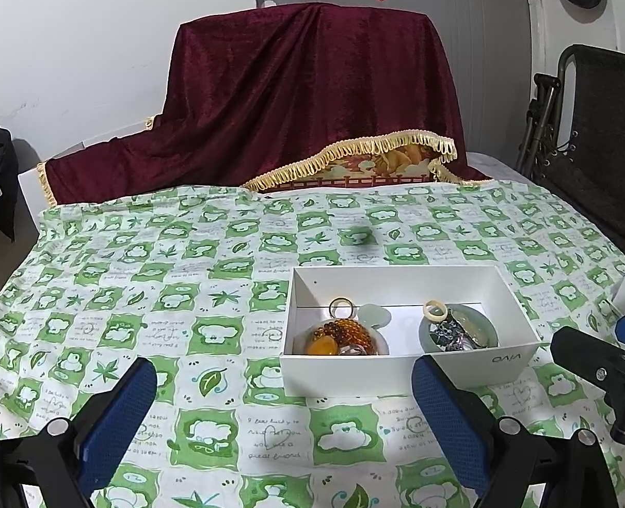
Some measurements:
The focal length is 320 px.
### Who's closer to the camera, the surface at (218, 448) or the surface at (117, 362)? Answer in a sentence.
That would be the surface at (218, 448).

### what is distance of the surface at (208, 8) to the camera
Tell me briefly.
Estimated at 55.5 cm.

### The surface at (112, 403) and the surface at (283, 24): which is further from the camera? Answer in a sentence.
The more distant is the surface at (283, 24).

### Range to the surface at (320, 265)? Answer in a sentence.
The camera is 33.3 cm from the surface at (320, 265).

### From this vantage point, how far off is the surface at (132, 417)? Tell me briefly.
Around 7.2 cm.

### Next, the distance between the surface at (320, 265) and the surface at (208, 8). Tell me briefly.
Roughly 68.2 cm.

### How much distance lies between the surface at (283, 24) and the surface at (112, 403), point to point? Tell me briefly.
Just about 48.6 cm.

